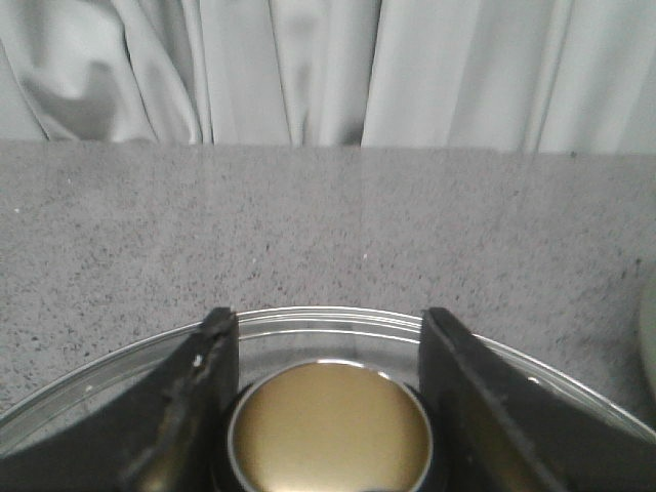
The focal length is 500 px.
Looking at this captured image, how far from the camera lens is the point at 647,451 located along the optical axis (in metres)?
0.06

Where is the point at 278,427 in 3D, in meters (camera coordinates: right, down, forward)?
(-0.007, 0.026, 0.066)

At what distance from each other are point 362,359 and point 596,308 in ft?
0.86

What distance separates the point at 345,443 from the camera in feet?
0.21

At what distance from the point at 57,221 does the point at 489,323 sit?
298mm

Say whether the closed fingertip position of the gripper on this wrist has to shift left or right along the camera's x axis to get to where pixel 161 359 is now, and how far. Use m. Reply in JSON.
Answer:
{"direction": "left", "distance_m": 0.067}

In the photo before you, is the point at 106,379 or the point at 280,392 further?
the point at 106,379

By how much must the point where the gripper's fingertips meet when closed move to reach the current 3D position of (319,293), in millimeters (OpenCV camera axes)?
(-5, 8, 185)

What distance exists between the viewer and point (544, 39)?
48.1cm

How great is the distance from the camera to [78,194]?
0.40m

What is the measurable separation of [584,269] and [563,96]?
23.1 centimetres

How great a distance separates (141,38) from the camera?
45.6 centimetres

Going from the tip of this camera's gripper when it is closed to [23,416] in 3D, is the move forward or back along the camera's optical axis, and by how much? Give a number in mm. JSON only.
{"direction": "forward", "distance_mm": 63}

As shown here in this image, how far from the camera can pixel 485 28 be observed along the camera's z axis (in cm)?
45.1

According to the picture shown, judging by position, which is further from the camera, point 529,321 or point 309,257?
point 309,257

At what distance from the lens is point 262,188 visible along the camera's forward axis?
1.385ft

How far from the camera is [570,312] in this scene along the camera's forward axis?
0.29m

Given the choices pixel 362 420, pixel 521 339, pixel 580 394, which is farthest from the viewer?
pixel 521 339

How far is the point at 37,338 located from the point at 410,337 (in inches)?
7.43

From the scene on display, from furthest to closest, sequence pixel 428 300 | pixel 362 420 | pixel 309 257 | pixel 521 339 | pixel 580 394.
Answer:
pixel 309 257 > pixel 428 300 > pixel 521 339 > pixel 580 394 > pixel 362 420

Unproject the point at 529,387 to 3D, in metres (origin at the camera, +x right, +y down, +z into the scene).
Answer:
(0.030, 0.025, 0.077)

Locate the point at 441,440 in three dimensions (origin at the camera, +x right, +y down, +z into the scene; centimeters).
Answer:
(1.4, 2.6, 6.2)

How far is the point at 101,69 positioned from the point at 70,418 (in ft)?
1.17

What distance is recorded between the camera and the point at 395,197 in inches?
16.41

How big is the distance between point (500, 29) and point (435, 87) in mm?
74

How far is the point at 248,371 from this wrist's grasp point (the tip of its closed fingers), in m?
0.13

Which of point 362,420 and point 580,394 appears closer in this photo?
point 362,420
